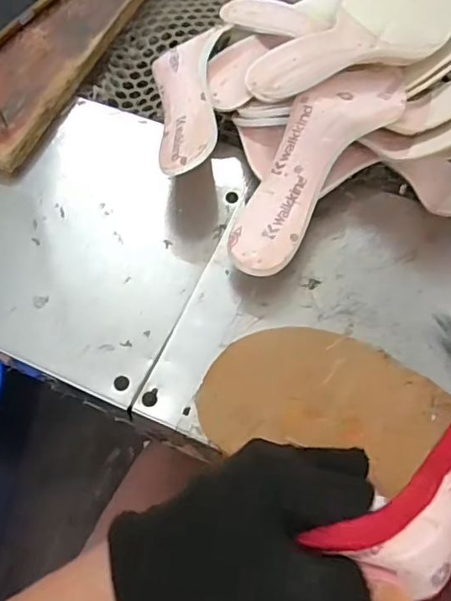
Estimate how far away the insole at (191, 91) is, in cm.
40.9
